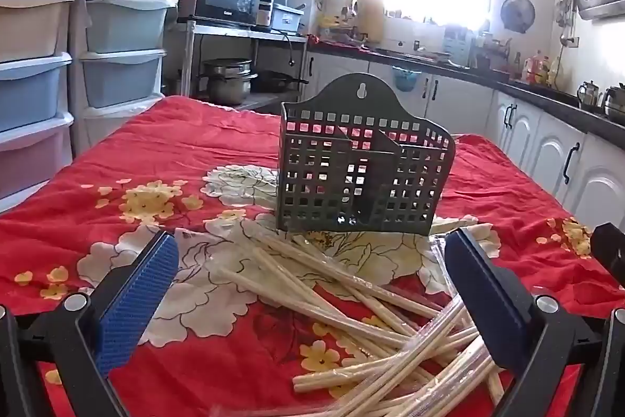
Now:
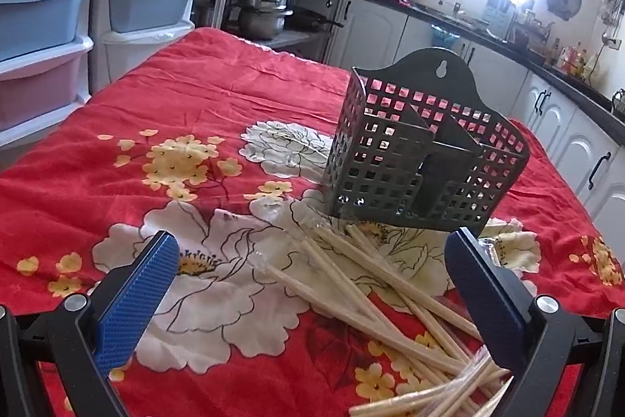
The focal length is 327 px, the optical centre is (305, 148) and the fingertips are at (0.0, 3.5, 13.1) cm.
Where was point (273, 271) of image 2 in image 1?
[226, 272]
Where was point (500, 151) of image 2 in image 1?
[427, 150]
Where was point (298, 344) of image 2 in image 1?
[246, 327]
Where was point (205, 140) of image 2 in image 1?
[171, 183]
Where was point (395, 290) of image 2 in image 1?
[340, 283]
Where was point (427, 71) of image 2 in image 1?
[349, 94]
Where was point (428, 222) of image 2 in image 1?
[371, 225]
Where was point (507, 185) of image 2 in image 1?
[442, 180]
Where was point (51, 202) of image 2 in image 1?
[43, 232]
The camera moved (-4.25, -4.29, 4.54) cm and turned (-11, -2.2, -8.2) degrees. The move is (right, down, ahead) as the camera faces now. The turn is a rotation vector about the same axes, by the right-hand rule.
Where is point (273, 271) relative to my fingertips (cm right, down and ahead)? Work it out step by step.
In image 1: (226, 272)
Lens distortion: small
Without the rotation = (226, 272) rotated by (11, 2.2, 8.2) degrees = (231, 193)
Disparity in y = 193 - 271 = -78 px
Pixels from centre = 193 - 148 = 45 px
Depth = (focal length * move down - pixels from centre * move ahead) / disparity = (327 * (-4.29) - 45 * 4.54) / (-78) = (-1402.83 - 204.3) / (-78) = -1607.13 / (-78) = 20.6 cm
Right of the camera ≈ -2.2 cm
Down from the camera ≈ 8.2 cm
From the fingertips = (right, down, depth) - fingertips = (-2.2, 8.2, 20.6) - (0.0, 3.5, 13.1) = (-2.2, 4.7, 7.5) cm
If I closed now, would that point be between the fingertips? no
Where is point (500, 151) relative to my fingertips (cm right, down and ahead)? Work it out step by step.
In image 1: (427, 150)
Lens distortion: too large to triangulate
Estimated depth ≈ 25.3 cm
Right of the camera ≈ 17.2 cm
Down from the camera ≈ 0.4 cm
From the fingertips = (right, down, depth) - fingertips = (17.2, 0.4, 25.3) - (0.0, 3.5, 13.1) = (17.2, -3.1, 12.2) cm
If I closed now, would that point be between the fingertips? no
